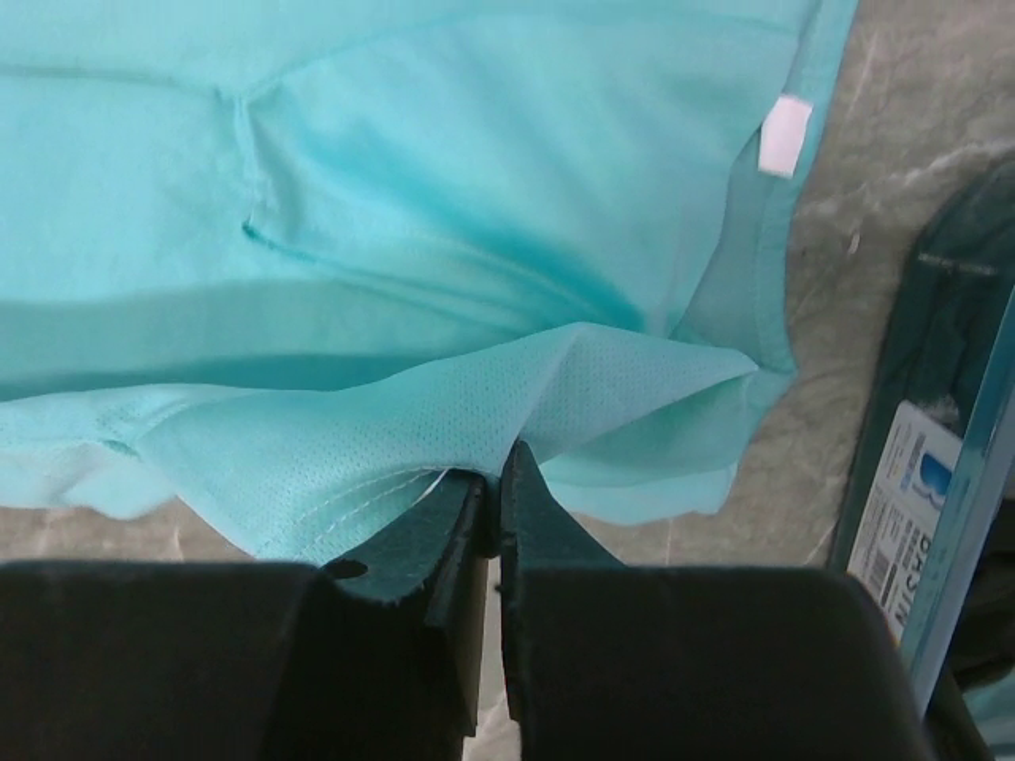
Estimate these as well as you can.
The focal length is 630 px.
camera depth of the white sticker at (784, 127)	8.8 in.
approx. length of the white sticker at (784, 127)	1.1 in.
